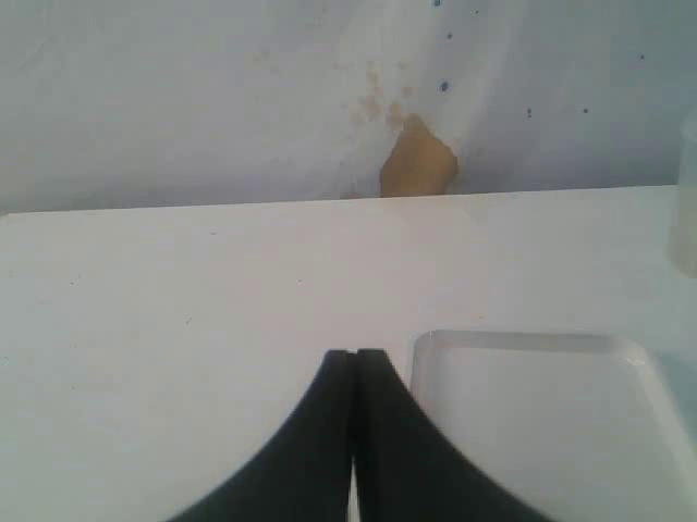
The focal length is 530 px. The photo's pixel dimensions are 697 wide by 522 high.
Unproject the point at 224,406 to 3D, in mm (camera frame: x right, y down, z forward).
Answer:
(-88, 123, 391)

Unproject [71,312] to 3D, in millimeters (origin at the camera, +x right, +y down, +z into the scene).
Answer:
(-258, 71, 508)

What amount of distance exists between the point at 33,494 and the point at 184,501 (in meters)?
0.115

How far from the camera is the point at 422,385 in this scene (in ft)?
1.271

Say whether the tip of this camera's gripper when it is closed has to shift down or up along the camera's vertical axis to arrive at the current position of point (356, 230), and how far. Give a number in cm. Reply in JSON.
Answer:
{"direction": "up", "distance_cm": 4.0}

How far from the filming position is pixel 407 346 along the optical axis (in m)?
0.426

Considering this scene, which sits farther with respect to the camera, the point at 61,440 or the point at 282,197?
the point at 282,197

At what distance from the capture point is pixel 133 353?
449 millimetres

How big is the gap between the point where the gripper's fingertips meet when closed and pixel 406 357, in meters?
0.304

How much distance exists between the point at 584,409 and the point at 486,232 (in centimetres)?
23.9

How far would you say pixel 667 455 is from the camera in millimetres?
327

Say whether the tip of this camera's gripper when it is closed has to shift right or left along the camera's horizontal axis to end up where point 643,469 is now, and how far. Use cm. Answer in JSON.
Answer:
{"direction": "right", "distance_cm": 17.4}

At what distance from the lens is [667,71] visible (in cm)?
61.0

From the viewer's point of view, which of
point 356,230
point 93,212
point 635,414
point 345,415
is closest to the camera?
point 345,415

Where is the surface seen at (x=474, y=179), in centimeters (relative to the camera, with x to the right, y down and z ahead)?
(16.4, -7.3, 68.7)

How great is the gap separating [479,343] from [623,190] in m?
0.314

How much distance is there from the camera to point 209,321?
0.477 metres

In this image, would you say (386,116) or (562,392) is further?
(386,116)

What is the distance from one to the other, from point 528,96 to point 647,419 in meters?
0.400

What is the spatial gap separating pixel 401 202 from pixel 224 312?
266 millimetres

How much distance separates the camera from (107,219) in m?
0.673

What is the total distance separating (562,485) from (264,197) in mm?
519

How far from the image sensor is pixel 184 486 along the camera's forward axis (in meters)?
0.336

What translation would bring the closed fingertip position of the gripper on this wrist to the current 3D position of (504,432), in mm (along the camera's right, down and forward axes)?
(100, 94, 229)

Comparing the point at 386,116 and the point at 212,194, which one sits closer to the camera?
the point at 386,116

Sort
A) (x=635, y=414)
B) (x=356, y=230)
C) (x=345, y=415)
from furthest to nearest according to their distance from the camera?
(x=356, y=230) > (x=635, y=414) > (x=345, y=415)

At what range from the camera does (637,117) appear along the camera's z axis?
64.1cm
